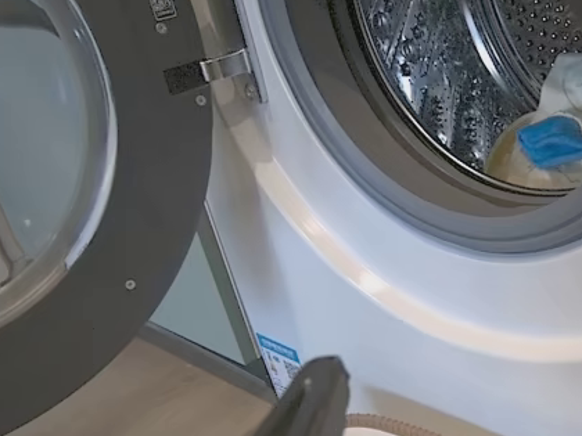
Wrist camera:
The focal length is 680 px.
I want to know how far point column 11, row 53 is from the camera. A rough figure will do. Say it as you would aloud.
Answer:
forty-nine centimetres
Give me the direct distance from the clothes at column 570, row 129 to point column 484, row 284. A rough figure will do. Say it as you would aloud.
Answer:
seventeen centimetres
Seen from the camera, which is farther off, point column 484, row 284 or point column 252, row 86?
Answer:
point column 252, row 86
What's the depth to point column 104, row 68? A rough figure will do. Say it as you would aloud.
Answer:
fifty centimetres
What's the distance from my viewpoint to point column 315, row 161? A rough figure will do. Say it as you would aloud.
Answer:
fifty-five centimetres
